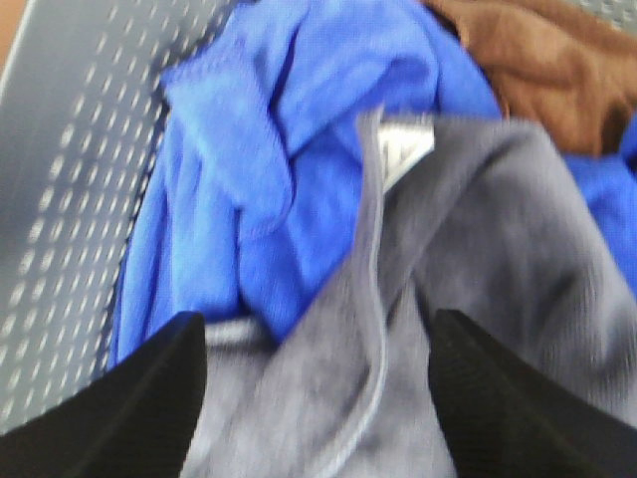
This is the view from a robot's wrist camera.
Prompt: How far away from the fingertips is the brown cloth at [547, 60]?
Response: ~19.3 cm

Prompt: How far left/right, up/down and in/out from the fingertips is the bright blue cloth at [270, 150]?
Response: 1.7 cm left, then 2.8 cm up, then 9.1 cm forward

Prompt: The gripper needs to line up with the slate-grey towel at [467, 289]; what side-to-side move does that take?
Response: 6.2 cm right

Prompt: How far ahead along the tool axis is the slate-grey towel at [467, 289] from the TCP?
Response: ~7.2 cm

